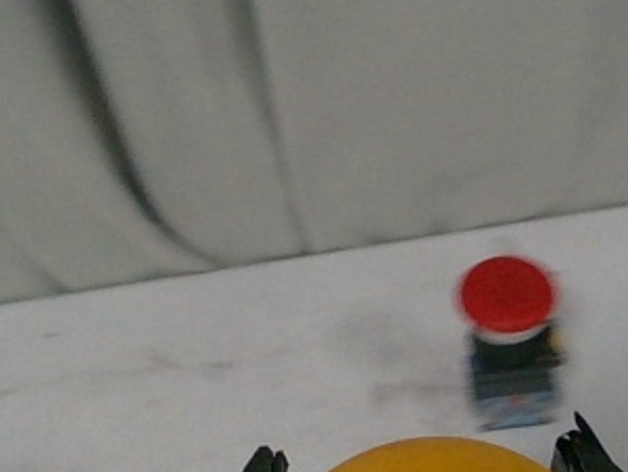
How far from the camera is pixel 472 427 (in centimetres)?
35.9

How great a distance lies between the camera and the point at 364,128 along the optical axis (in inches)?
14.63

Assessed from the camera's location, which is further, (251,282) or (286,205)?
(251,282)

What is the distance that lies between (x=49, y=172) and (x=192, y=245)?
8.9 cm

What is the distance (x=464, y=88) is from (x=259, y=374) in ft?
0.542

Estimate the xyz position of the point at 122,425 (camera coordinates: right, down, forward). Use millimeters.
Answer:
(-93, 91, 398)

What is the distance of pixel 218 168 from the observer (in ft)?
1.275

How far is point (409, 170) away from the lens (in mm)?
396

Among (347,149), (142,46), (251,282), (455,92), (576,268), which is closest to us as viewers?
(142,46)

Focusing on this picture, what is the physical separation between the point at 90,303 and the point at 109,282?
16 mm

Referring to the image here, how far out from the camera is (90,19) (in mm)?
321

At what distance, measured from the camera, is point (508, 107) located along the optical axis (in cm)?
36.6

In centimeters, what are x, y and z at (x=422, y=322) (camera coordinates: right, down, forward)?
(5.3, 4.2, 40.3)

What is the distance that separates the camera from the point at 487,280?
1.046 ft

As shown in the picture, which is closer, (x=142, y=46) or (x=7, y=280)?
(x=142, y=46)

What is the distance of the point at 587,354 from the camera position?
0.373 m

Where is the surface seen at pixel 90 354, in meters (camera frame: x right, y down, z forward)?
(-0.117, 0.062, 0.434)

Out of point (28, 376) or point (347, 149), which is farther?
point (28, 376)

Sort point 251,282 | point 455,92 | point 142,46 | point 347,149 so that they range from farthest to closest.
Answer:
point 251,282
point 347,149
point 455,92
point 142,46

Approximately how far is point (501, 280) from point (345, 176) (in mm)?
108

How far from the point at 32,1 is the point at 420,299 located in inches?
8.75

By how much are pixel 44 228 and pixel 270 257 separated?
0.385ft

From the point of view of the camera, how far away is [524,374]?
12.93 inches
